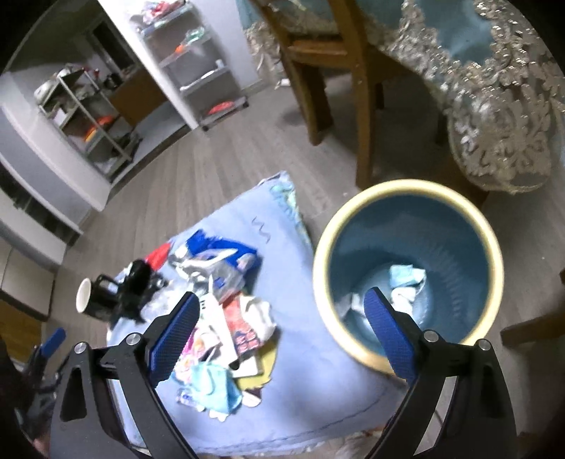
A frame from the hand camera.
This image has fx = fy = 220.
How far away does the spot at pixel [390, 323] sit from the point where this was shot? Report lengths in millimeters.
approximately 79 mm
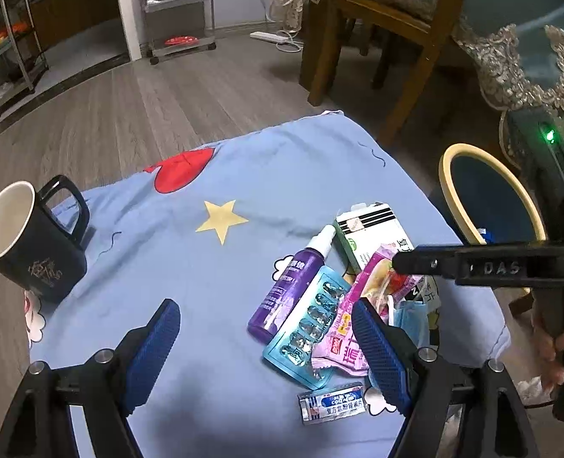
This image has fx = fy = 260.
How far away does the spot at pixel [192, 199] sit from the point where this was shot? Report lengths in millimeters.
approximately 278 mm
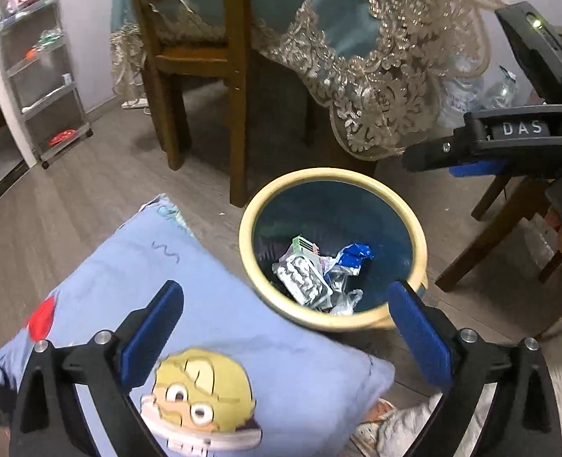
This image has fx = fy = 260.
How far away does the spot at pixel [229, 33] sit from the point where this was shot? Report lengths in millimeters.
approximately 370 mm
